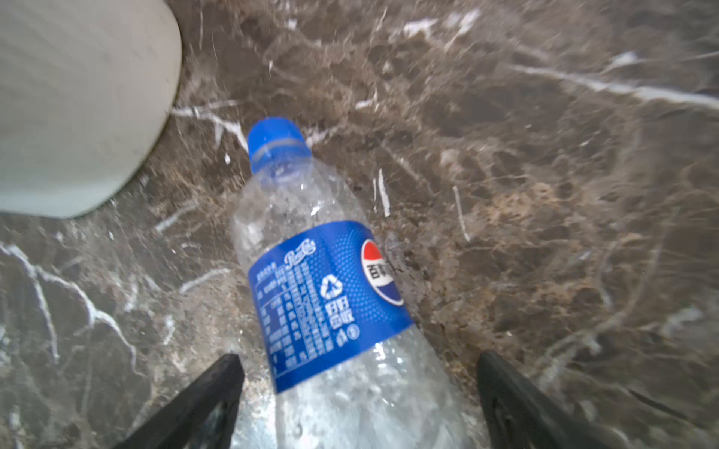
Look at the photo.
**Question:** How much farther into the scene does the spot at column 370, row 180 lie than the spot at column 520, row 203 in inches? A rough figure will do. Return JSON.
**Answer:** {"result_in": 1}

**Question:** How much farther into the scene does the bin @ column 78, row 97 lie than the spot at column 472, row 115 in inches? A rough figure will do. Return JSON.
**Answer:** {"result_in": 1}

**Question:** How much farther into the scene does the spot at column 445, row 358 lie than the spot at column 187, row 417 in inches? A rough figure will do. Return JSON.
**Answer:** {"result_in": 2}

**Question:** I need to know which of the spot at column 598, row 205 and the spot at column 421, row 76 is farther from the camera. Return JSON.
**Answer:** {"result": "spot at column 421, row 76"}

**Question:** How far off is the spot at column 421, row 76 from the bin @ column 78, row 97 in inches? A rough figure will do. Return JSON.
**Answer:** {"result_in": 9}

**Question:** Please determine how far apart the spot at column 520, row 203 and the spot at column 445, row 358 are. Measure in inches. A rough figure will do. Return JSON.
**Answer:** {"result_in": 3}

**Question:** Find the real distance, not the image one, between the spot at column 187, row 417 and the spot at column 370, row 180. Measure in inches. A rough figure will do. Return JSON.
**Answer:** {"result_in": 5}

